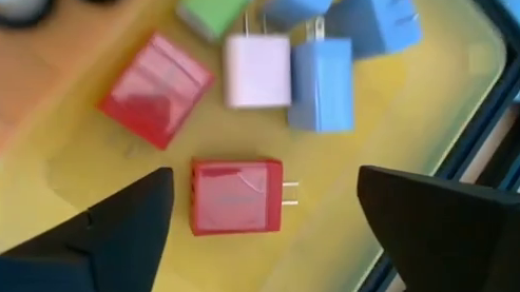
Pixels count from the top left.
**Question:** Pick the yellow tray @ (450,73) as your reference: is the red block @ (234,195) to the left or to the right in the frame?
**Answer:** Left

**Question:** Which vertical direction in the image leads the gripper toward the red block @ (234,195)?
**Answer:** Down

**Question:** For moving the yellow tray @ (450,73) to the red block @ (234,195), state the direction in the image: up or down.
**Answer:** Down

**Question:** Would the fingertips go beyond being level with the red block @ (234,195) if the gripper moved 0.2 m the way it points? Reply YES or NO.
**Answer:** YES

